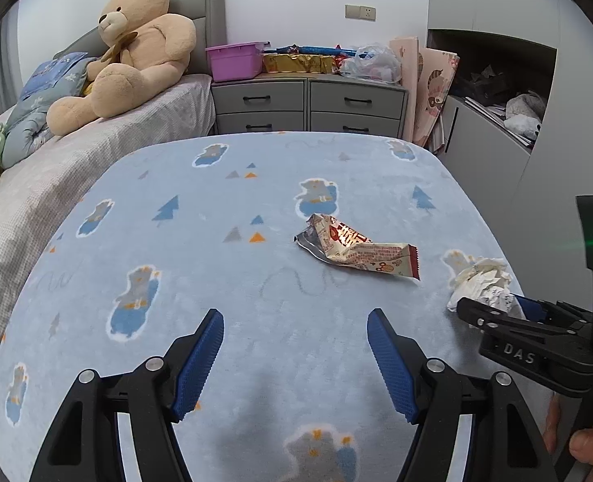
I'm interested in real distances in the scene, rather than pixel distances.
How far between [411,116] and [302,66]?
602 mm

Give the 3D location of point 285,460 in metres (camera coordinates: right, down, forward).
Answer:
(-0.007, 0.144, 0.120)

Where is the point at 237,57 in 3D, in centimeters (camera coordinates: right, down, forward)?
(-26.0, -82.9, 88.7)

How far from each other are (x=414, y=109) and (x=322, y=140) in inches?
34.82

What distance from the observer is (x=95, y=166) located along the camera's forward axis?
444 millimetres

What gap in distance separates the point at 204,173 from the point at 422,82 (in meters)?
1.316

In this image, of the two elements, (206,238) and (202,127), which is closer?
(206,238)

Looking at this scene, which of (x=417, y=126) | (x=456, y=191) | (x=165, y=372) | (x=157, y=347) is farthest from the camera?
(x=417, y=126)

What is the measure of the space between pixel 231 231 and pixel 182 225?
68 mm

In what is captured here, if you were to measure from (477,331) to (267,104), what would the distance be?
1.189m

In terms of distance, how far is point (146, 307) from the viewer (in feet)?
0.663

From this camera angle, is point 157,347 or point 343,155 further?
point 343,155

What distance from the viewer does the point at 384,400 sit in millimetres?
148

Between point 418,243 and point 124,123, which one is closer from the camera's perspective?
point 418,243

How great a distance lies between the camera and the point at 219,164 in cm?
38.3

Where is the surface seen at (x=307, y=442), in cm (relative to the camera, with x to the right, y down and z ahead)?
(0.7, 13.4, 12.9)

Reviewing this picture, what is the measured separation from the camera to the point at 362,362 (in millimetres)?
171

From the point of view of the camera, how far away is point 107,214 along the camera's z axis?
1.006 ft

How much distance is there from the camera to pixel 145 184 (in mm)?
357

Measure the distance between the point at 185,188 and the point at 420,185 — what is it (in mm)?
351

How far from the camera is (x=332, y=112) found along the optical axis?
108.0 cm

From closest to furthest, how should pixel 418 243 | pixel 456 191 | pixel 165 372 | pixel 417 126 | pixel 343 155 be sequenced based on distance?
pixel 165 372 < pixel 418 243 < pixel 456 191 < pixel 343 155 < pixel 417 126

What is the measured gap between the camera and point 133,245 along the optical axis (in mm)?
259
